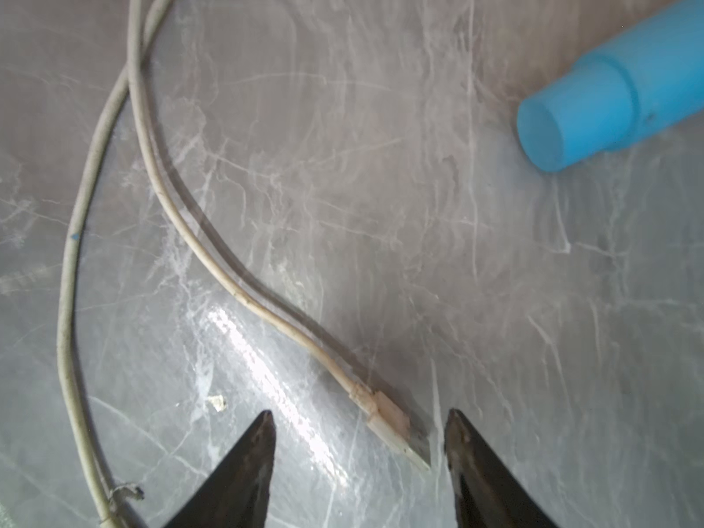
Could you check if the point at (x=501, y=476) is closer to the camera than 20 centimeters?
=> yep
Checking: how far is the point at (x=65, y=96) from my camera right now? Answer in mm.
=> 120 millimeters
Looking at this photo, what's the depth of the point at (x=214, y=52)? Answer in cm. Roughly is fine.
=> 11 centimeters
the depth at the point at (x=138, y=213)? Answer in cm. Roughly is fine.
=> 12 centimeters
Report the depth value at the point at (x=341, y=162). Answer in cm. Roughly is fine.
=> 11 centimeters
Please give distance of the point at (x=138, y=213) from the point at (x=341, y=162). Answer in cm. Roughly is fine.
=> 8 centimeters
